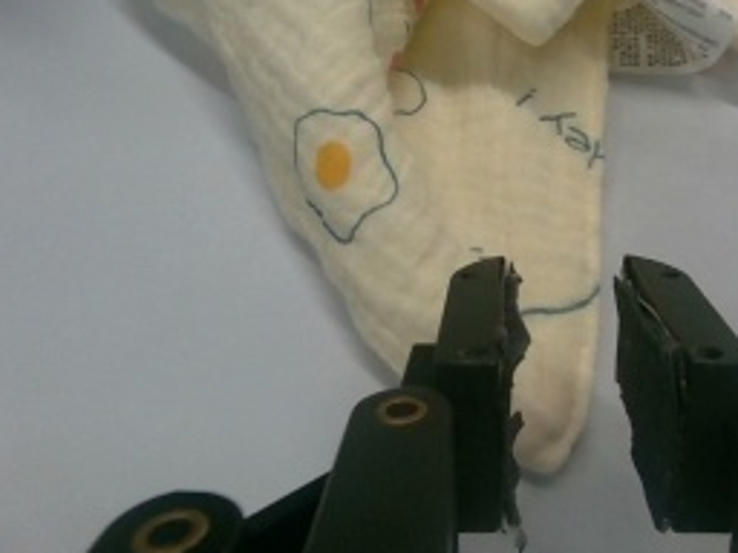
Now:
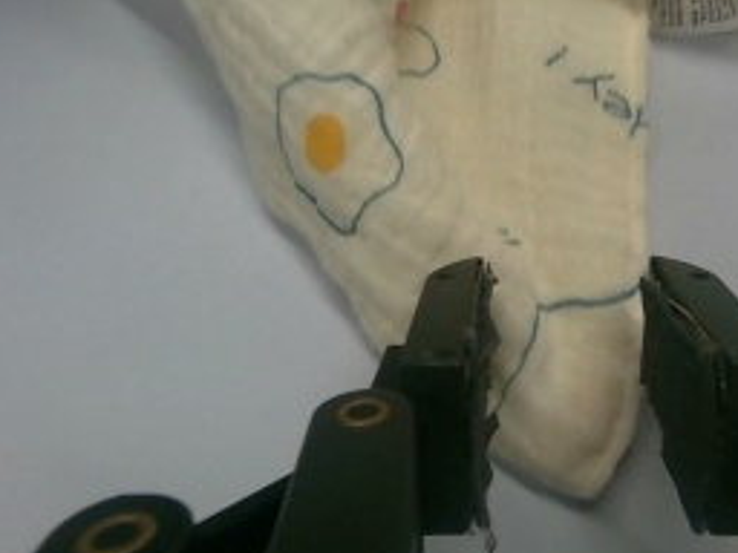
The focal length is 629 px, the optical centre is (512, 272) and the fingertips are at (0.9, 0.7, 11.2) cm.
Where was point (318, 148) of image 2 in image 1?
[327, 169]
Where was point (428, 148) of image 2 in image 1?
[416, 176]
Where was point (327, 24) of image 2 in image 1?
[339, 69]
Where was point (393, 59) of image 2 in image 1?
[390, 100]
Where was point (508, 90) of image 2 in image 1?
[484, 128]
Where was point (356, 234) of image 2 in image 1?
[353, 242]
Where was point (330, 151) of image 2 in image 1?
[336, 172]
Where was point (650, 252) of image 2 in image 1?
[610, 261]
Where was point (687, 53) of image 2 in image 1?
[642, 94]
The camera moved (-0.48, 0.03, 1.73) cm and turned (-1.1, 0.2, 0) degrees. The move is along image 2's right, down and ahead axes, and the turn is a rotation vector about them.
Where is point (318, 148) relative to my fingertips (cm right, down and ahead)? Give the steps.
Same point in image 1: (327, 169)
Lens distortion: small
With the camera's turn undone = (327, 169) rotated by (1.1, -0.2, 0) degrees = (324, 156)
Shift in y = 156 - 148 = 8 px, too small to triangulate
Depth ≈ 10.6 cm
Right of the camera = (x - centre x) * depth / focal length = (318 - 512) * 10.6 / 629 = -3.3 cm
Down from the camera = (y - centre y) * depth / focal length = (148 - 272) * 10.6 / 629 = -2.1 cm
Offset = (right, down, depth) - fingertips = (-3.3, -2.1, 10.6) - (0.9, 0.7, 11.2) = (-4.2, -2.8, -0.6) cm
Between the fingers? no
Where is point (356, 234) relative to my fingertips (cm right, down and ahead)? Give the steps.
Same point in image 1: (353, 242)
Lens distortion: small
With the camera's turn undone = (353, 242) rotated by (1.1, -0.2, 0) degrees = (350, 230)
Shift in x = 350 - 356 = -6 px, too small to triangulate
Depth ≈ 11.0 cm
Right of the camera = (x - centre x) * depth / focal length = (356 - 512) * 11.0 / 629 = -2.7 cm
Down from the camera = (y - centre y) * depth / focal length = (234 - 272) * 11.0 / 629 = -0.7 cm
Offset = (right, down, depth) - fingertips = (-2.7, -0.7, 11.0) - (0.9, 0.7, 11.2) = (-3.6, -1.4, -0.2) cm
Between the fingers? maybe
